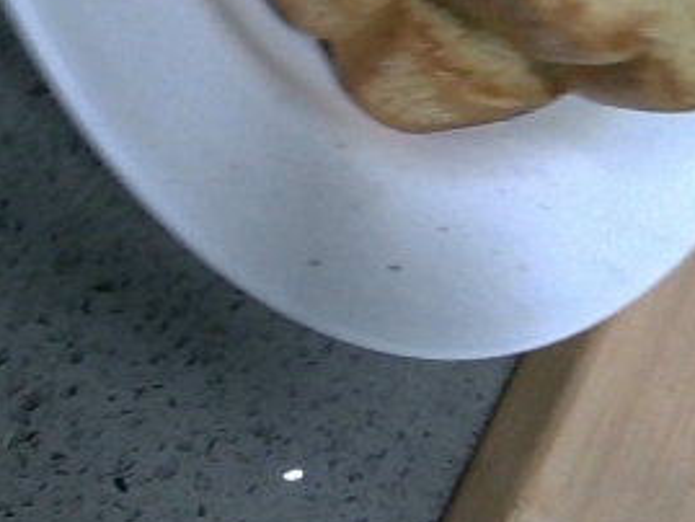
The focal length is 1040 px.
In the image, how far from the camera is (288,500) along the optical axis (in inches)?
7.26

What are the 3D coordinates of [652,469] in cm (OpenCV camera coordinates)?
(6.4, 4.4, 23.5)

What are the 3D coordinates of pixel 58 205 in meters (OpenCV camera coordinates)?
(-0.041, -0.008, 0.144)

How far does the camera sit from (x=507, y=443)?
0.214m

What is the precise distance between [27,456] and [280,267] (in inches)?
1.92

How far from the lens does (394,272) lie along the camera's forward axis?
154 mm

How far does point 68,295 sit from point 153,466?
0.033 metres

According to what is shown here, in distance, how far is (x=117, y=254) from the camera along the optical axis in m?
0.152

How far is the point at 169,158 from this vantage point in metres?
0.120

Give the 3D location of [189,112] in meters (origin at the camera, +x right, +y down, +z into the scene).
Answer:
(-0.019, -0.018, 0.125)

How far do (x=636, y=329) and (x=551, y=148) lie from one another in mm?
56

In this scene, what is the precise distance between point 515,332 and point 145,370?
0.195 feet

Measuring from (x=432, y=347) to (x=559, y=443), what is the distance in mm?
66

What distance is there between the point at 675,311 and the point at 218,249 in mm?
137

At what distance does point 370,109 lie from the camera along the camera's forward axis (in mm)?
159

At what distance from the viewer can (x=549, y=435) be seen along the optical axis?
8.31 inches

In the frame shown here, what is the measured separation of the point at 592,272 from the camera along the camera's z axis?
186mm

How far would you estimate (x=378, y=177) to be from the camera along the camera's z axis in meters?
0.159
